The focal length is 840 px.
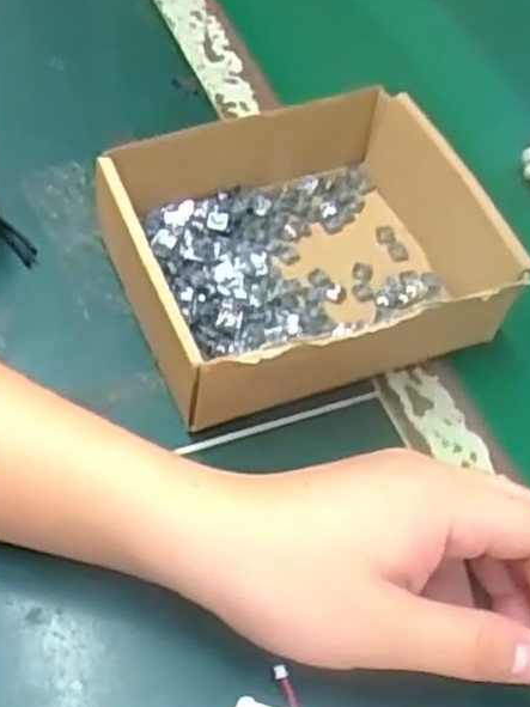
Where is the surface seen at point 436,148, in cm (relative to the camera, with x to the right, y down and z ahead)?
(8.1, -9.6, 42.3)

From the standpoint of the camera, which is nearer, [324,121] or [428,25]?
[324,121]

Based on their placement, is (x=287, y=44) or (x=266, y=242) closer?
(x=266, y=242)

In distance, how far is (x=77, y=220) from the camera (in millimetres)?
443

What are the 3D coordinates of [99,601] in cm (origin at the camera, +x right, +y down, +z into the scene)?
(-6.6, 10.0, 32.5)

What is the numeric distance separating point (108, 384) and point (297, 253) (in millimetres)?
127

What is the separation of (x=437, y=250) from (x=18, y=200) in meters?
0.219

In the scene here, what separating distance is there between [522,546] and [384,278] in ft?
0.603

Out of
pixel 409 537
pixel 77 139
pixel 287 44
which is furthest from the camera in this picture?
pixel 287 44

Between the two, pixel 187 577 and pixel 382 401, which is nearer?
pixel 187 577

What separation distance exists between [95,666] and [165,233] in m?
0.216

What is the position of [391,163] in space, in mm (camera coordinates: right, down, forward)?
(67, -100, 469)

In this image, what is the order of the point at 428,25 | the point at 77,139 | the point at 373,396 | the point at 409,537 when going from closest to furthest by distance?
the point at 409,537 → the point at 373,396 → the point at 77,139 → the point at 428,25

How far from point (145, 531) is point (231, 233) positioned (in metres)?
0.202

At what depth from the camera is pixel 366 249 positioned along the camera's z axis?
46.0 cm

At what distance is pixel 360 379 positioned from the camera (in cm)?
41.0

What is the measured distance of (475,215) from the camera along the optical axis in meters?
0.405

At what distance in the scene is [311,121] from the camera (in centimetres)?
45.6

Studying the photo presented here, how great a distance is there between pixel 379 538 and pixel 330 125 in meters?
0.256

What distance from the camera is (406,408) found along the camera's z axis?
1.342ft

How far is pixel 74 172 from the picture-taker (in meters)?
0.462

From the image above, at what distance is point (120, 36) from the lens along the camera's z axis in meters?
0.551

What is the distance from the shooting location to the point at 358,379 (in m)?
0.408
